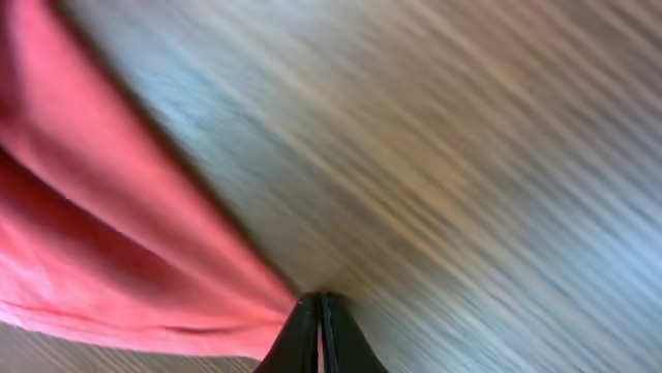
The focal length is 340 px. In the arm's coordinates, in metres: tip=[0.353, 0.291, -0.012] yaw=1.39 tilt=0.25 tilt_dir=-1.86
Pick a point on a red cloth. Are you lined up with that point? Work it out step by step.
Red cloth: pixel (115, 260)
Spot straight below the gripper: (328, 305)
Gap right in the image ≈ -0.073 m
Gap up in the image ≈ 0.002 m
Image right, in the arm's axes = (cos(yaw), sin(yaw)) = (cos(1.39), sin(1.39)) = (0.180, 0.984)
Image up, in the arm's axes = (-sin(yaw), cos(yaw)) = (-0.984, 0.180)
Move = gap right * image right + gap up * image up = -0.073 * (0.180, 0.984) + 0.002 * (-0.984, 0.180) = (-0.015, -0.071) m
Goal = tip + move = (0.353, 0.291) + (-0.015, -0.071) = (0.338, 0.220) m
Distance to move = sqrt((-0.015)^2 + (-0.071)^2) = 0.073 m
Lined up (within 0.02 m)? 0.073 >= 0.02, so no
